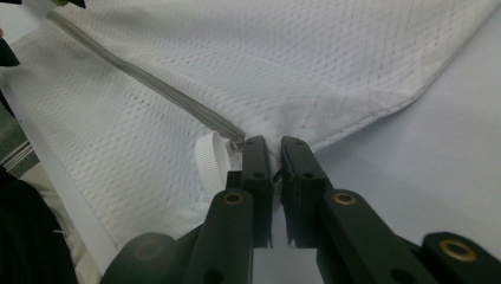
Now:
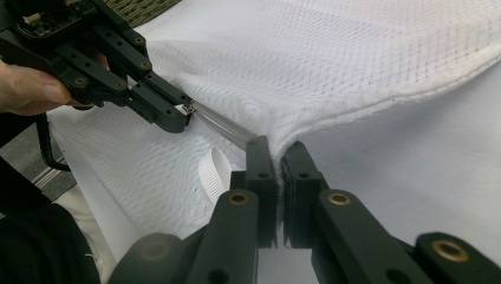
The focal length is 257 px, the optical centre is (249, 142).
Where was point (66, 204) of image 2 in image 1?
[31, 180]
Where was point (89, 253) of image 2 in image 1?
[57, 230]
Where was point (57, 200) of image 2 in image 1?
[21, 177]
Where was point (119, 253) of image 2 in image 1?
[84, 226]
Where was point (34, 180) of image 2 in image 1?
[3, 161]
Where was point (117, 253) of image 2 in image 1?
[81, 226]
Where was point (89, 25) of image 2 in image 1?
out of view
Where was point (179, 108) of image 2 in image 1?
moved
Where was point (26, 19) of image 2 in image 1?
out of view
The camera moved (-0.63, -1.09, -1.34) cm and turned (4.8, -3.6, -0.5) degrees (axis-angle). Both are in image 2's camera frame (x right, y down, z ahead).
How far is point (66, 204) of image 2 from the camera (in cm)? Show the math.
Same point in image 1: (31, 180)
Lens distortion: small
Corrected for the turn = (31, 180) rotated by (-4.8, 3.6, 0.5) degrees = (54, 198)
Shift in x = 54 - 66 = -12 px
Pixels from centre = 54 - 249 = -195 px
Depth = (focal length × move right - pixels from centre × move ahead) / shift = (257 × (-0.63) - (-195) × (-1.34)) / (-12) = (-161.91 - 261.3) / (-12) = -423.21 / (-12) = 35.3 cm
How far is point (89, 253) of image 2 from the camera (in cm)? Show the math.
Same point in image 1: (57, 230)
Lens distortion: small
Corrected for the turn = (57, 230) rotated by (-4.8, 3.6, 0.5) degrees = (75, 249)
Shift in x = 75 - 89 = -14 px
Pixels from centre = 75 - 249 = -174 px
Depth = (focal length × move right - pixels from centre × move ahead) / shift = (257 × (-0.63) - (-174) × (-1.34)) / (-14) = (-161.91 - 233.16) / (-14) = -395.07 / (-14) = 28.2 cm
